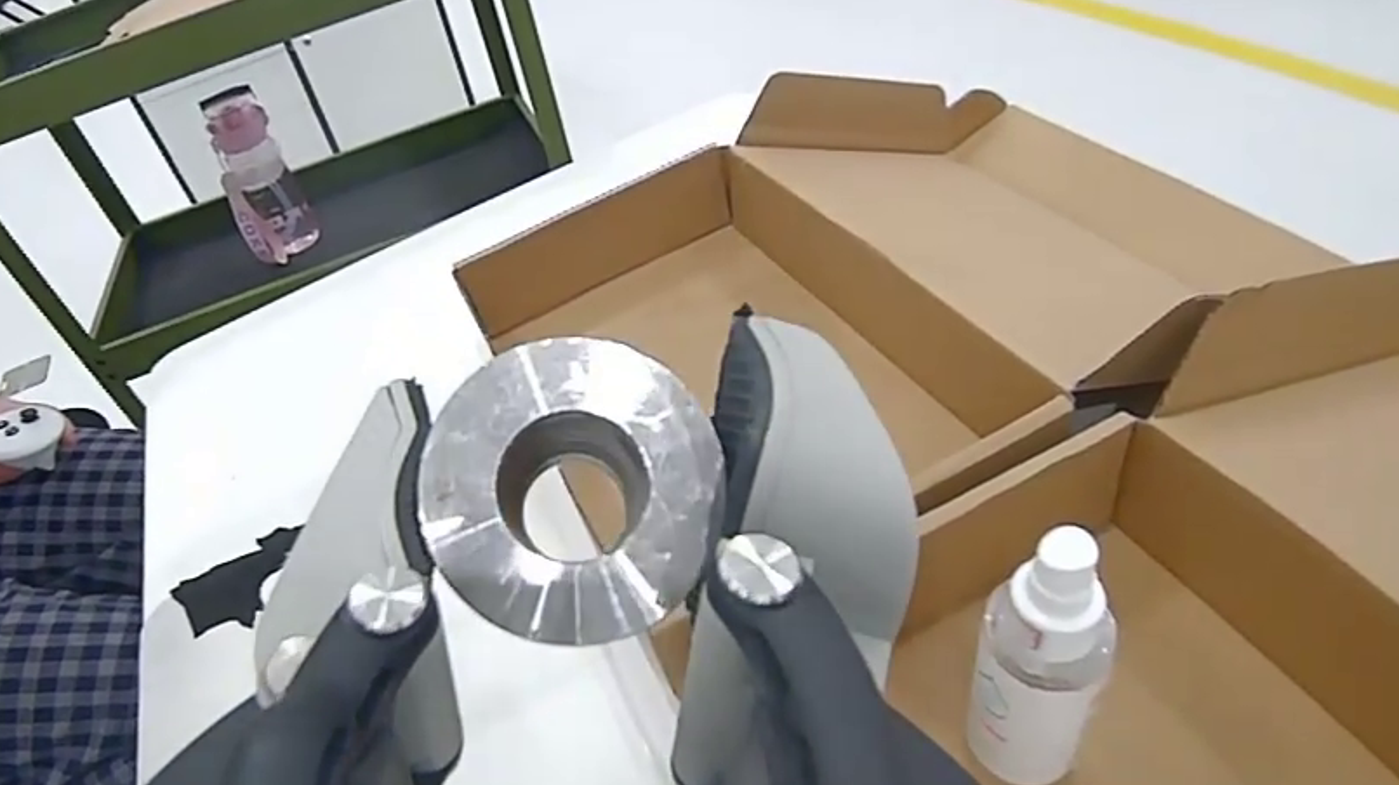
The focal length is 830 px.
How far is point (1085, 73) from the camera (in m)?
1.871
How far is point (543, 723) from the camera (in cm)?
38.3
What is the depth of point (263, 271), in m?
1.148
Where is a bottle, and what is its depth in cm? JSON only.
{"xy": [1038, 659], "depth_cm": 24.6}
